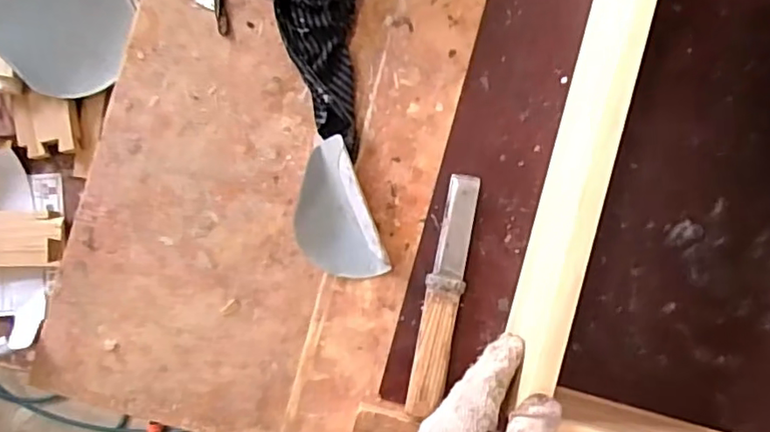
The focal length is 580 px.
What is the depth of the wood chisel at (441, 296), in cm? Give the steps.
Edges: (464, 175), (422, 419)
True size: about 20.2 cm
Size in pixels = sqrt((464 - 422)^2 + (419 - 175)^2) = 248 px
Distance = focal length * true size / size in pixels = 580 * 20.2 / 248 = 47.2 cm
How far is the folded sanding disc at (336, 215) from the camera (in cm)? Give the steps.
Edges: (319, 141), (371, 278)
True size: about 11.9 cm
Size in pixels = sqrt((371 - 319)^2 + (278 - 141)^2) = 147 px
Distance = focal length * true size / size in pixels = 580 * 11.9 / 147 = 47.0 cm
